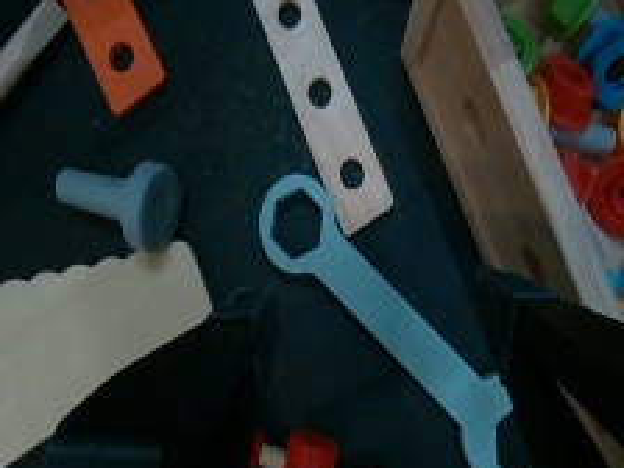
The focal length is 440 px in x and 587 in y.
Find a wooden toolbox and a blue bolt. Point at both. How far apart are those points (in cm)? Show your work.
Wooden toolbox: pixel (472, 82), depth ~ 17.0 cm
Blue bolt: pixel (118, 201), depth ~ 19.3 cm
Gap in the image plane ~ 15.4 cm
Depth gap = 19.3 - 17.0 = 2.3 cm
Straight-line distance = sqrt(gap in the image plane**2 + depth gap**2) = sqrt(15.4**2 + 2.3**2) = 15.6 cm
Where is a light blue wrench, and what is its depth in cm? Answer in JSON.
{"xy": [388, 321], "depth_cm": 21.1}
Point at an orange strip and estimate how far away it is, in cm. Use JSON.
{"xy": [98, 4], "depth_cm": 22.2}
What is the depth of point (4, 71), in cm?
21.0
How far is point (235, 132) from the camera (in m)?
0.221
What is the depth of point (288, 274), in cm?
21.5
